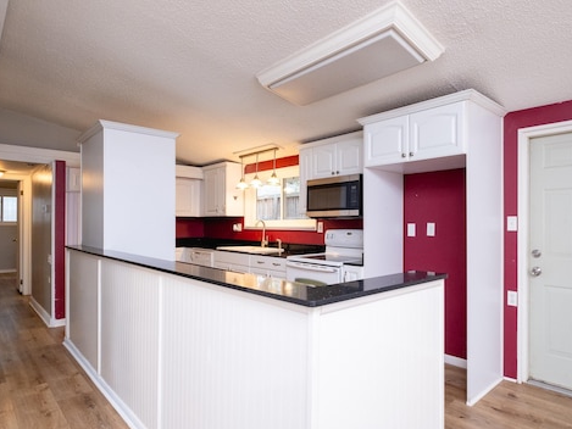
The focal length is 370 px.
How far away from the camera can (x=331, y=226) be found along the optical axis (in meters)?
4.23

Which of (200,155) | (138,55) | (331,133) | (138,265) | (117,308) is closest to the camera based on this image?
(138,265)

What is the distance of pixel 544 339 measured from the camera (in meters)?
2.63

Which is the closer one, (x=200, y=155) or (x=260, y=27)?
(x=260, y=27)

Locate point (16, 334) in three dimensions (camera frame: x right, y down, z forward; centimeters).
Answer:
(-292, 132, 431)

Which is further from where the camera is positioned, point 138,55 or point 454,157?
point 138,55

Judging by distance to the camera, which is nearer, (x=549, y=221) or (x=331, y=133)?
(x=549, y=221)

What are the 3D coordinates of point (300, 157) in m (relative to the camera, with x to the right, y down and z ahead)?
(0.18, -0.64, 4.17)

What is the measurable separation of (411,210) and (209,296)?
2411 millimetres

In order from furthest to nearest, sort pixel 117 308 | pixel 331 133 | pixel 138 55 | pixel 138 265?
1. pixel 331 133
2. pixel 138 55
3. pixel 117 308
4. pixel 138 265

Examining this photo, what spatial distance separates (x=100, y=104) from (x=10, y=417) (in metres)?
3.11

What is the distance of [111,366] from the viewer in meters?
2.66

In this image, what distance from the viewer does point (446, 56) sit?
2214 millimetres

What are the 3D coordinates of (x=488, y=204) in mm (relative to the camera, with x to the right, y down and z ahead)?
(1504, -77, 2619)

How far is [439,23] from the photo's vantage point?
6.37ft

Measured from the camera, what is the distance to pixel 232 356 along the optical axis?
4.74 ft

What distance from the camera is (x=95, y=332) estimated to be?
9.76ft

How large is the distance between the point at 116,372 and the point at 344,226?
252cm

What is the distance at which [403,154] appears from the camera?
2733 millimetres

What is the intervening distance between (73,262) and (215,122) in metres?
1.96

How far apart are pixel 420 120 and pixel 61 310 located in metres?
4.59

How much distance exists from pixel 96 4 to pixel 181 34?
524mm

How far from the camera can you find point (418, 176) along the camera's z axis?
335 centimetres
